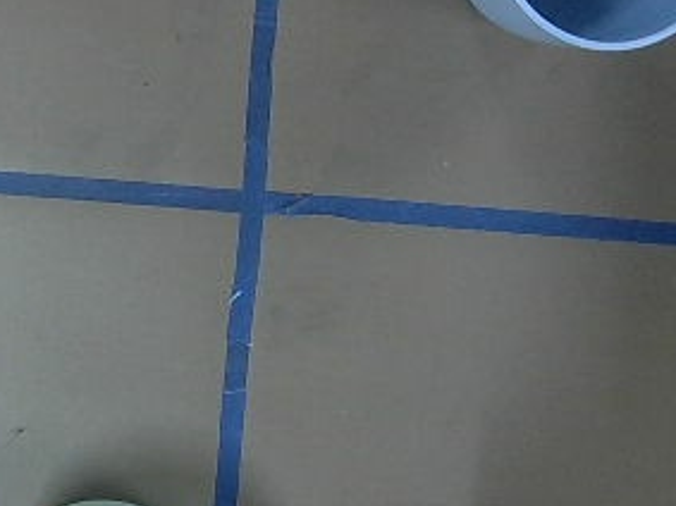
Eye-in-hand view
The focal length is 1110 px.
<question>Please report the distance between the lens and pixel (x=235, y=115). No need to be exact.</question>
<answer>47 centimeters</answer>
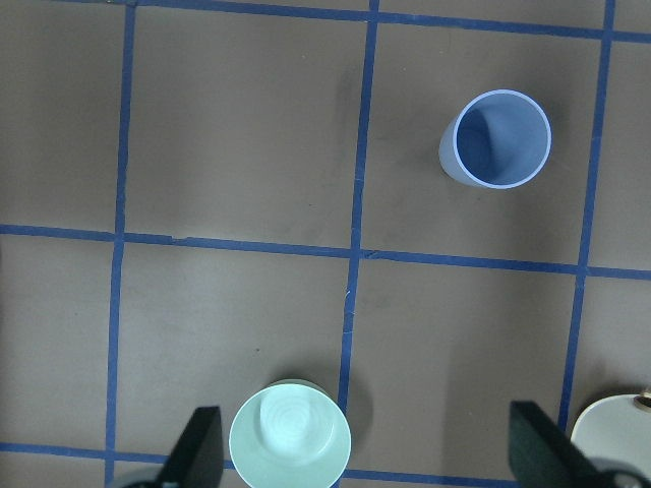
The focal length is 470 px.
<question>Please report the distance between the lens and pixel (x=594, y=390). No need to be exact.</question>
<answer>50 centimeters</answer>
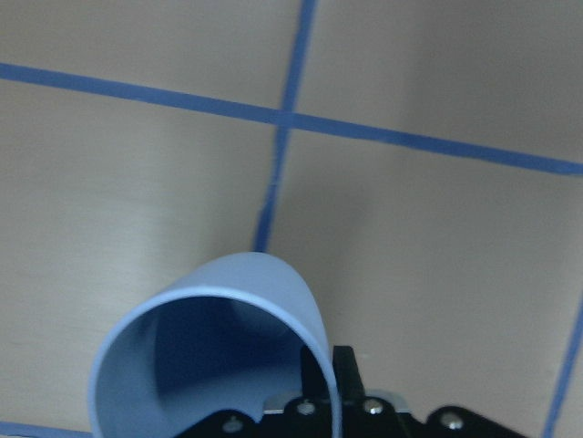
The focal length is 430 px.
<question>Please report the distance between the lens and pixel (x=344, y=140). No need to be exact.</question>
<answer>29 centimeters</answer>
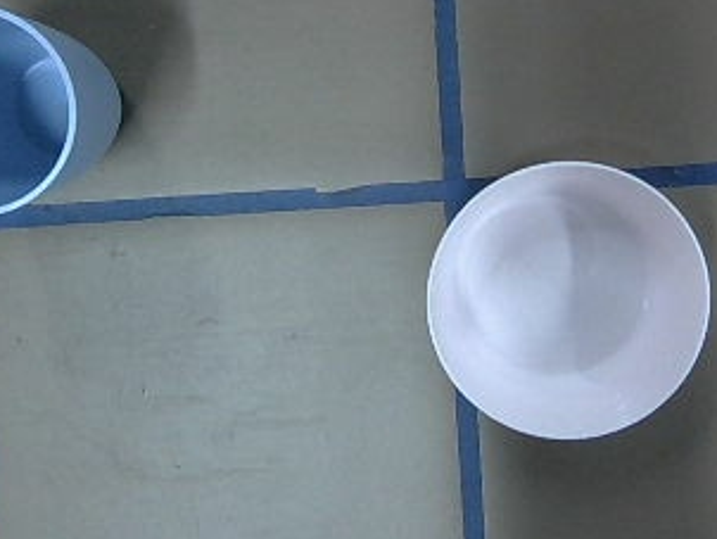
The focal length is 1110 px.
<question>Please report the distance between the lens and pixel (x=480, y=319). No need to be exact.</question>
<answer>51 centimeters</answer>
